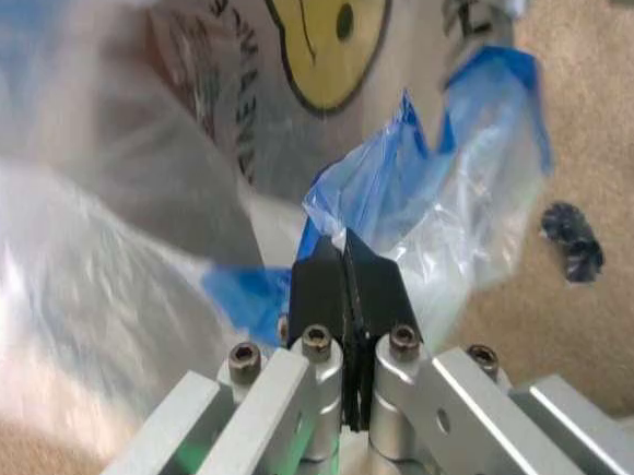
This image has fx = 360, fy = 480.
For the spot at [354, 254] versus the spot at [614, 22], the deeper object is the spot at [614, 22].
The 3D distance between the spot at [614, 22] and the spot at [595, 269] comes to 278 millimeters.
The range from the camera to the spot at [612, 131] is 494 millimeters.
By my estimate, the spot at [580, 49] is 520 millimeters from the camera.
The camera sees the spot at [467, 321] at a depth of 452 millimeters.
